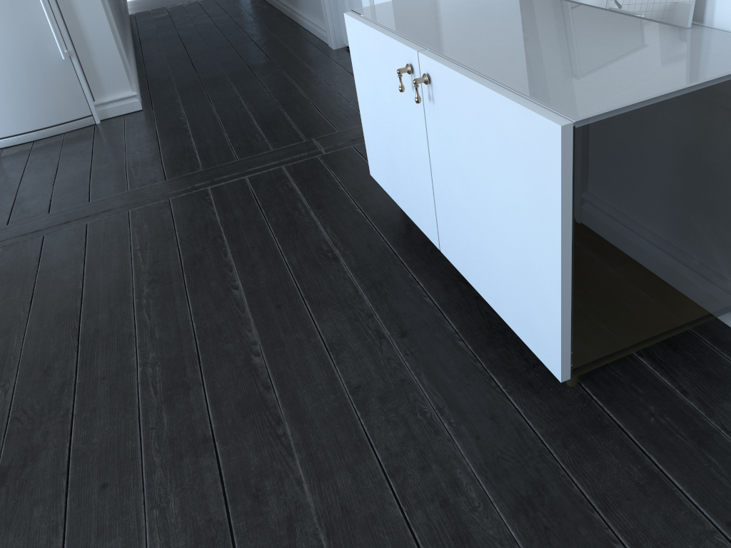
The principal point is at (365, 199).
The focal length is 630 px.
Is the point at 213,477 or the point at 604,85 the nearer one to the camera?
the point at 213,477

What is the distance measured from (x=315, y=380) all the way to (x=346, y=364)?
0.09 meters

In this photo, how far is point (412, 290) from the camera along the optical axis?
1926 mm

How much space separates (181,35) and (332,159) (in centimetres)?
339

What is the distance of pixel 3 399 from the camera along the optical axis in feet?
5.84

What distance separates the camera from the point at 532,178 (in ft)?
4.02

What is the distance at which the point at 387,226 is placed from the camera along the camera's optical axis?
2.28 metres

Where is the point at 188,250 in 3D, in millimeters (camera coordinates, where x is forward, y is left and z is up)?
(2340, 660, -190)

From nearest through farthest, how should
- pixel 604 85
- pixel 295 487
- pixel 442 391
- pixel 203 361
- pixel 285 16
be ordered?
pixel 295 487
pixel 442 391
pixel 203 361
pixel 285 16
pixel 604 85

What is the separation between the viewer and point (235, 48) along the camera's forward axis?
491 cm

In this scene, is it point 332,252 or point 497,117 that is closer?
point 497,117

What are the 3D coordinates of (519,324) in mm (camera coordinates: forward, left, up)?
(1491, -365, -297)

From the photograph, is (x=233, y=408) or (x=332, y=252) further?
(x=332, y=252)

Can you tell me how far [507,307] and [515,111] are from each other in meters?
0.54

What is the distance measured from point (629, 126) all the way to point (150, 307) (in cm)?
818

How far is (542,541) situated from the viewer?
1199mm

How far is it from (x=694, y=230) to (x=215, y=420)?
339 inches

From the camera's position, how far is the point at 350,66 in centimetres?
403

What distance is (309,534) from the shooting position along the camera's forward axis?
4.21ft

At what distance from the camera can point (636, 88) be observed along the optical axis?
782 cm

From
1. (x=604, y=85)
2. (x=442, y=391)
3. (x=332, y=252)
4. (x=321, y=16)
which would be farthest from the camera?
(x=604, y=85)

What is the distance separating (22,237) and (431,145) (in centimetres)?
189

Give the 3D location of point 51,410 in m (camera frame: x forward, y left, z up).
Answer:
(1.71, 0.85, -0.58)
